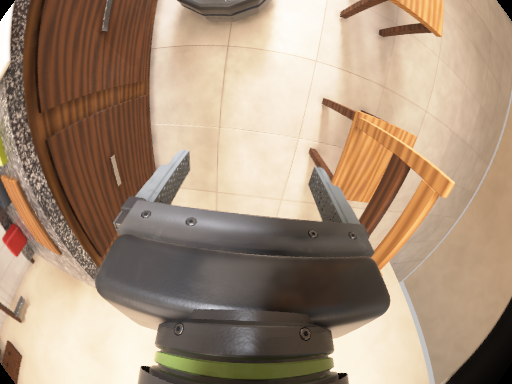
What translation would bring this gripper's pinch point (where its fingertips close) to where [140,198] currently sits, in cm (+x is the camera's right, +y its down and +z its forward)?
(-5.9, 2.5, -7.4)

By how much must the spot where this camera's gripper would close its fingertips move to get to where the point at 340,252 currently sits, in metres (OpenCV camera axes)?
(0.038, 0.046, -0.095)

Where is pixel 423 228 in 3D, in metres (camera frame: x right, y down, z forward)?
(2.219, 0.484, 1.716)

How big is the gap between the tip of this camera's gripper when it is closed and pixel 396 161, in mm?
445

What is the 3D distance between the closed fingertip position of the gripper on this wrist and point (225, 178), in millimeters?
1158

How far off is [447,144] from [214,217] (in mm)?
2129

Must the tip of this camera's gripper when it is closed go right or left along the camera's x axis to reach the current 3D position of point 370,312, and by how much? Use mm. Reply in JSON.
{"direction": "right", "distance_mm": 44}

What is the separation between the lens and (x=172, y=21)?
2.179 ft

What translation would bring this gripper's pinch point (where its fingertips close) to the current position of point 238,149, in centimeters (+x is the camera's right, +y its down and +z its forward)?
(-10.9, -25.2, 100.8)

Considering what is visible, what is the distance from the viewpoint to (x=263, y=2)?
1.768ft

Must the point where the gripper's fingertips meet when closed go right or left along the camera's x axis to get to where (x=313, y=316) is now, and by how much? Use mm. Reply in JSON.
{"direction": "right", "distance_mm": 21}

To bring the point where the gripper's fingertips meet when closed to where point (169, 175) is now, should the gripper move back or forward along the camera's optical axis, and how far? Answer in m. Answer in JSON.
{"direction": "back", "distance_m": 0.045}

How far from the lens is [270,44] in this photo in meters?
0.788

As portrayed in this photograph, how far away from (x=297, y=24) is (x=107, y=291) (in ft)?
3.917

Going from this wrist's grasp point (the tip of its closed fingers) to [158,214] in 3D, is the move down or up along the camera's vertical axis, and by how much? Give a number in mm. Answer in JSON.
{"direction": "down", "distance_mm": 31}

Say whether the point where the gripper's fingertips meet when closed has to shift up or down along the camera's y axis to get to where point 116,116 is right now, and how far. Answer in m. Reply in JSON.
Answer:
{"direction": "up", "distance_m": 0.331}

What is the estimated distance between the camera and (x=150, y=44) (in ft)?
2.371

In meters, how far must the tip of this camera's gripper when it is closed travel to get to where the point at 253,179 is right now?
1.144

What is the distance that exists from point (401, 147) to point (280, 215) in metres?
1.191

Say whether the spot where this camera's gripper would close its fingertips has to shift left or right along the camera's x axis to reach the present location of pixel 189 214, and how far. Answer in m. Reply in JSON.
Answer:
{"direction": "left", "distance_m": 0.023}
